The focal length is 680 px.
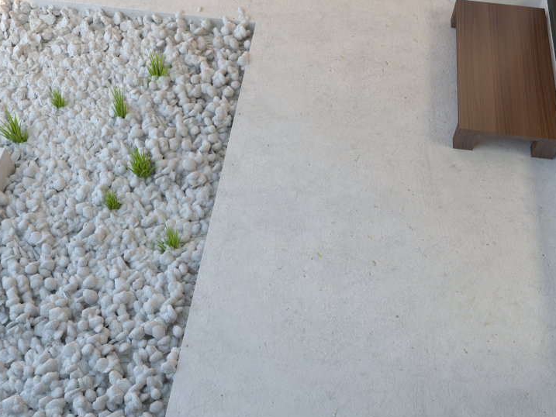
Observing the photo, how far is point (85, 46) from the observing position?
106 inches

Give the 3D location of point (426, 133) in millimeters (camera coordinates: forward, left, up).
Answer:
(2437, -528, 266)

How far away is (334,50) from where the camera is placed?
8.82 feet

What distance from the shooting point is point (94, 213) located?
2.22 metres

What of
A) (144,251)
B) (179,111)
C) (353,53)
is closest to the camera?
(144,251)

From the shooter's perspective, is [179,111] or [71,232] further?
[179,111]

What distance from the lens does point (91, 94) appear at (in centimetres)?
255

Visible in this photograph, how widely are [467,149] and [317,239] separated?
2.17 feet

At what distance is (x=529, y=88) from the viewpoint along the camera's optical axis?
2438 millimetres

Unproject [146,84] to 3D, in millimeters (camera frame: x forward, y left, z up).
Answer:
(2579, 485, 458)

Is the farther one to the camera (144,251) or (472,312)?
(144,251)

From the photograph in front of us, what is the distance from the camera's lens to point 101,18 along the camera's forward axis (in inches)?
110

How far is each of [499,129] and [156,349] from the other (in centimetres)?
134

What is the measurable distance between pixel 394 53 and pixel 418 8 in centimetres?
30

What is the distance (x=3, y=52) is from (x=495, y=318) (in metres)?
2.03

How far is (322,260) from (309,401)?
460 mm

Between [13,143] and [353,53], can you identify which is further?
[353,53]

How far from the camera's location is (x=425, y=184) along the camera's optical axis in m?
2.30

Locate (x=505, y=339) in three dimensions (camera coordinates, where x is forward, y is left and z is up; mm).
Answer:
(1963, -665, -381)

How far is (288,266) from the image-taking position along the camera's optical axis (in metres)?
2.10

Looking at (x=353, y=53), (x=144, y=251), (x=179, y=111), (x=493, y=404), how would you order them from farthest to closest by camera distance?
(x=353, y=53) → (x=179, y=111) → (x=144, y=251) → (x=493, y=404)

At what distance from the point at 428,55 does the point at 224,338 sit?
1420 mm

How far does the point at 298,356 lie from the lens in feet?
6.31
